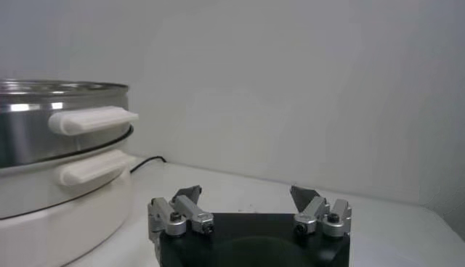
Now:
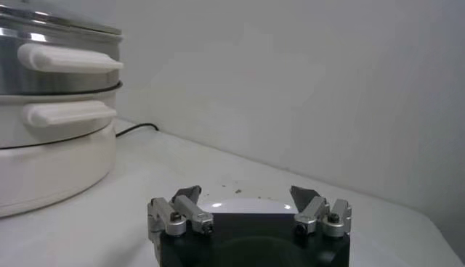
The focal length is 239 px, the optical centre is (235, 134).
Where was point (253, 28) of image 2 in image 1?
[246, 56]
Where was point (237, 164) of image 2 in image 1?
[248, 185]
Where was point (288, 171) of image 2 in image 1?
[297, 185]
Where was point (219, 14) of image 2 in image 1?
[211, 47]
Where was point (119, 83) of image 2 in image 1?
[130, 127]
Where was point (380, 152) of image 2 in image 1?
[381, 156]
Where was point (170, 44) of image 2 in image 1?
[168, 79]
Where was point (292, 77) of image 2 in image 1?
[288, 97]
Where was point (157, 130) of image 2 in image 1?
[165, 162]
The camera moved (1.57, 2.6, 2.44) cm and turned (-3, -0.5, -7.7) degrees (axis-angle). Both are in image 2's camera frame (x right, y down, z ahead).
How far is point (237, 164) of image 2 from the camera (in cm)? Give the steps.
Same point in image 1: (248, 185)
Lens distortion: small
Without the rotation = (248, 185) rotated by (3, 0.5, 7.7) degrees = (244, 174)
Shift in y = 174 - 164 = 10 px
Pixels from centre = 174 - 134 = 40 px
Depth = (focal length · move down - pixels from centre · move ahead) / shift = (239 · 2.6 - 40 · 2.44) / 10 = (621.4 - 97.6) / 10 = 523.8 / 10 = 52.4 cm
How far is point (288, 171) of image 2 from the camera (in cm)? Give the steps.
Same point in image 1: (297, 185)
Lens distortion: small
Without the rotation = (297, 185) rotated by (3, 0.5, 7.7) degrees = (292, 180)
Shift in y = 180 - 171 = 9 px, too small to triangulate
Depth ≈ 53.9 cm
